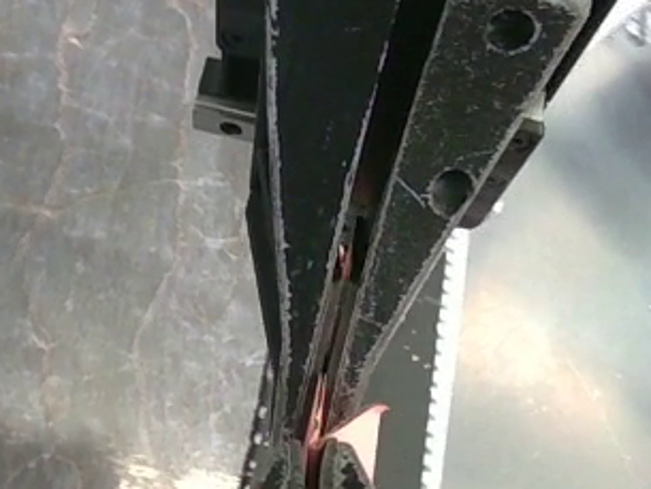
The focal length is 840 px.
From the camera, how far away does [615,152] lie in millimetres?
721

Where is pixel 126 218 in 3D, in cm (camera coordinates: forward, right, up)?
(44.7, -10.5, 1.3)

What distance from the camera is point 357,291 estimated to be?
167 millimetres

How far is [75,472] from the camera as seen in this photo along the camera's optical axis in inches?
15.13

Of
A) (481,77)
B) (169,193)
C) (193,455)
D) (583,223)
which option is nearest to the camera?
(481,77)

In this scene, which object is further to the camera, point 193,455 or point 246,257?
point 246,257

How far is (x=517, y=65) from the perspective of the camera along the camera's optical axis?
142mm

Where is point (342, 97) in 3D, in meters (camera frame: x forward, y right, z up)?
(0.148, 0.003, 0.025)

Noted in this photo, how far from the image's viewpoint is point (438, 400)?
0.519 meters

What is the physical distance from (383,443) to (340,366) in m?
0.327

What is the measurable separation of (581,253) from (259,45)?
51.4 cm

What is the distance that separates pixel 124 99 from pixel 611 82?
0.459 m

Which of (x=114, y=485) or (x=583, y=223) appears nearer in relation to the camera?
(x=114, y=485)

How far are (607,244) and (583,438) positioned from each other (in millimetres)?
169

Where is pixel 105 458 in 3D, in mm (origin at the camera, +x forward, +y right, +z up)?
(395, -106, -103)

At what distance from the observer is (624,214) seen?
27.50 inches

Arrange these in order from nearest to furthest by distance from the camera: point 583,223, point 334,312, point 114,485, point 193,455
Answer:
point 334,312 → point 114,485 → point 193,455 → point 583,223

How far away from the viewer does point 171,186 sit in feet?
1.539

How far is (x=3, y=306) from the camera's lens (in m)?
0.395

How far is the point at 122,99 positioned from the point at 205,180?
0.062 m

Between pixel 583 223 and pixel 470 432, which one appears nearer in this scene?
pixel 470 432

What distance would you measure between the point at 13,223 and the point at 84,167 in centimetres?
5.1

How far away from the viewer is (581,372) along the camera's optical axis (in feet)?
1.984
